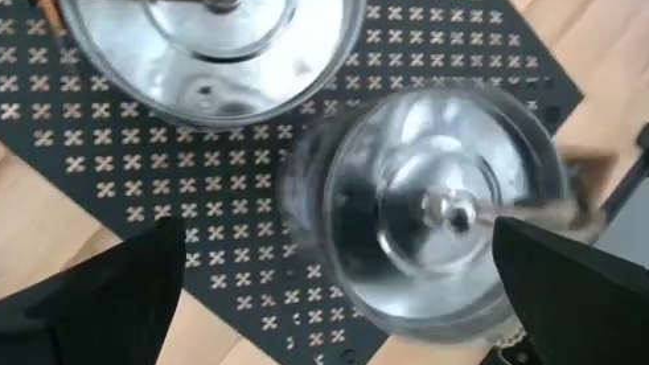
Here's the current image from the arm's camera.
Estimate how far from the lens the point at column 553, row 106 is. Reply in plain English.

In camera coordinates, the point at column 553, row 106 has a depth of 9.6 in.

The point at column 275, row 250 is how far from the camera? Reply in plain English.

Relative to the camera, the point at column 275, row 250 sits at a depth of 7.8 in.

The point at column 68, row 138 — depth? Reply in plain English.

Measured from the camera, the point at column 68, row 138 is 6.7 in away.

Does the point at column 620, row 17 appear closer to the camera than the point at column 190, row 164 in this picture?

No

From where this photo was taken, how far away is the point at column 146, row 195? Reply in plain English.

The distance between the camera and the point at column 146, row 195 comes out to 7.1 in.

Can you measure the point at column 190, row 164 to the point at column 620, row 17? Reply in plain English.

A string stretched from the point at column 190, row 164 to the point at column 620, row 17 would measure 17.0 in.

